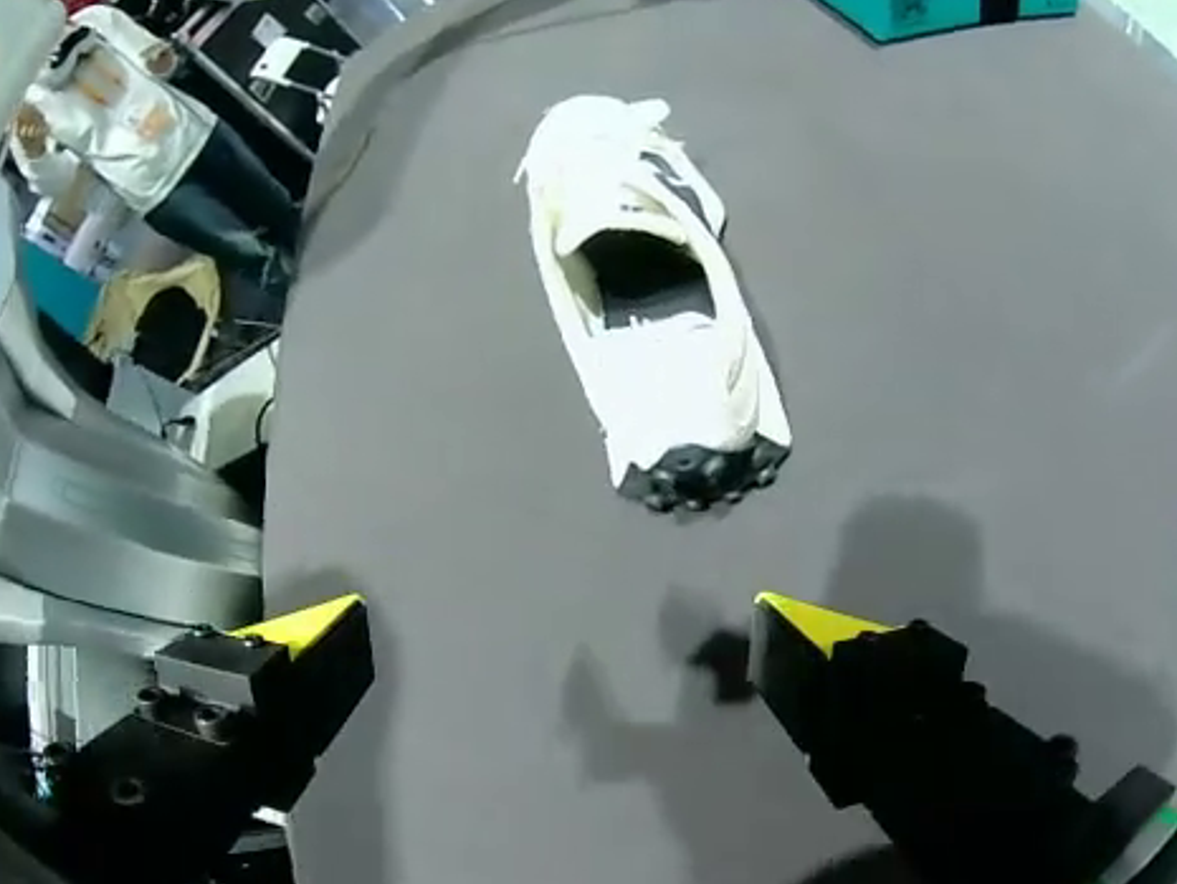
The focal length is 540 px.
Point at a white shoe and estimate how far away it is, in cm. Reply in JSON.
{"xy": [641, 287], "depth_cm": 27.9}
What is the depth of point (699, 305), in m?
0.26
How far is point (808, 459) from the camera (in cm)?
24.4
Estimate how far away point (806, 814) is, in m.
0.18
